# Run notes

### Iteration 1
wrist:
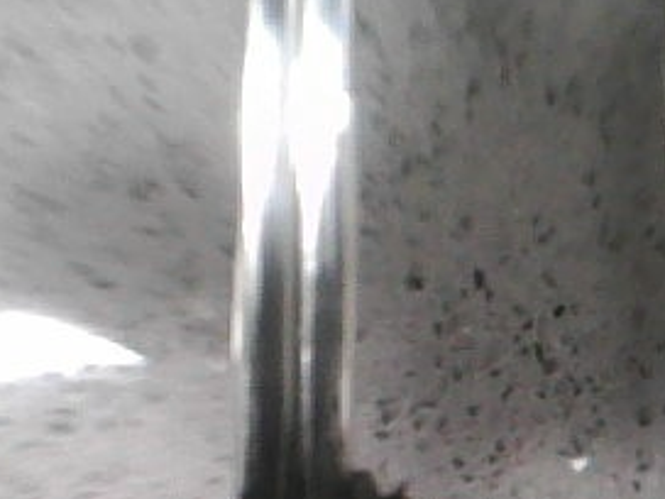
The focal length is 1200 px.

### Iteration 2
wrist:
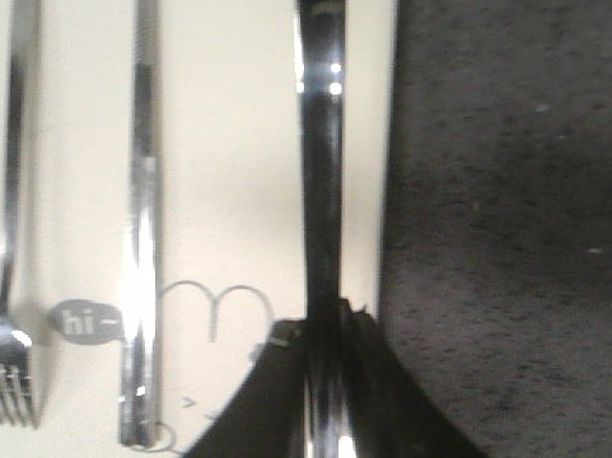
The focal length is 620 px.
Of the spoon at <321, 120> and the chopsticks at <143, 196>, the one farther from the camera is the chopsticks.
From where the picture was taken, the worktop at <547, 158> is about 9.1 inches away.
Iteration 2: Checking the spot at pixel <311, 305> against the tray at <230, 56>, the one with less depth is the spot at pixel <311, 305>.
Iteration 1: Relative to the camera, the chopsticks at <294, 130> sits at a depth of 6.3 inches.
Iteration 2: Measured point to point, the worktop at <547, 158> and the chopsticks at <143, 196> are 6.1 inches apart.
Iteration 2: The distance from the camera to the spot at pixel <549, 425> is 9.5 inches.
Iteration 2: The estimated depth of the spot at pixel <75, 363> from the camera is 10.2 inches.
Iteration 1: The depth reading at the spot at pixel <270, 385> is 5.5 inches.
